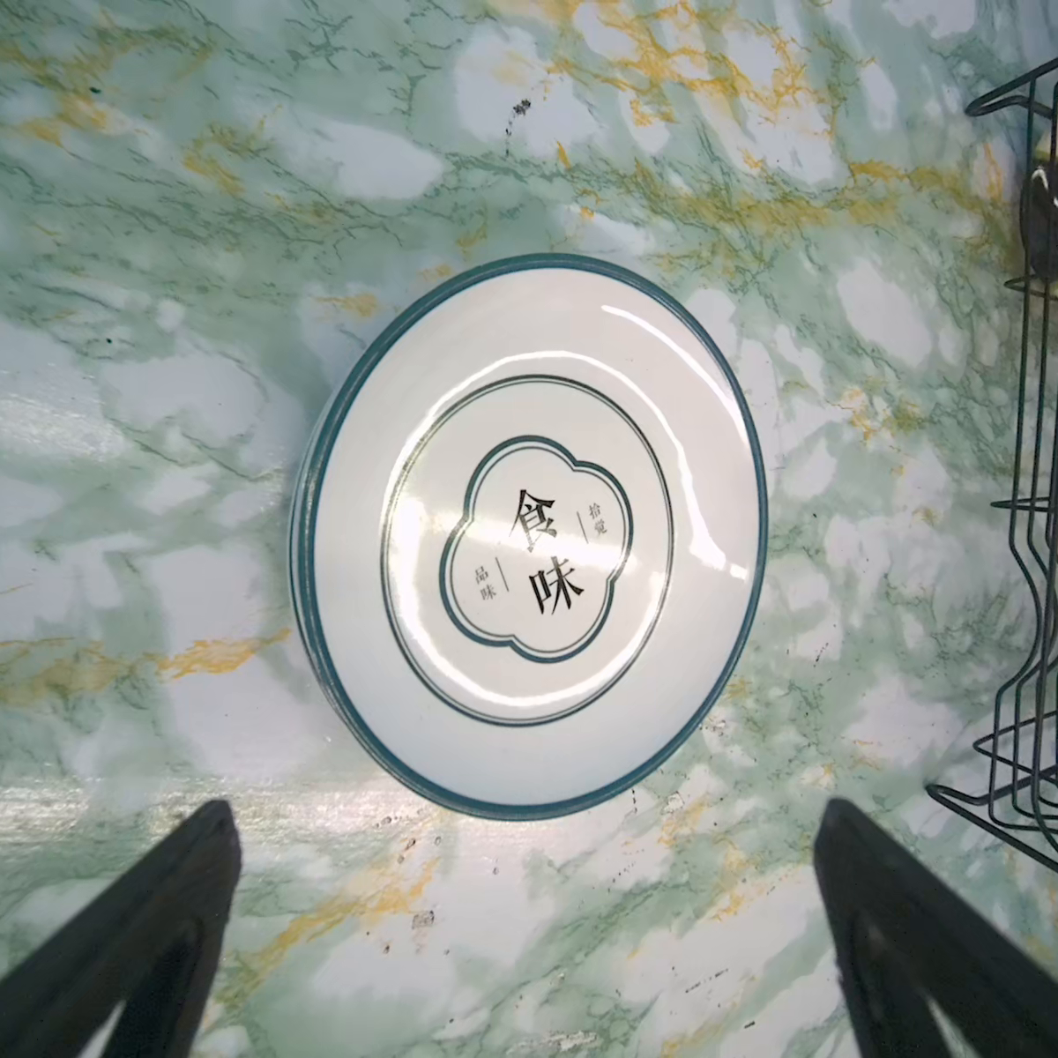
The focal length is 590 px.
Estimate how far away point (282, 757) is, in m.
0.203
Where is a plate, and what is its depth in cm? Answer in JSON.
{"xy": [530, 501], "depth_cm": 20.7}
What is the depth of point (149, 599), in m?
0.183
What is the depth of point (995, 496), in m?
0.387
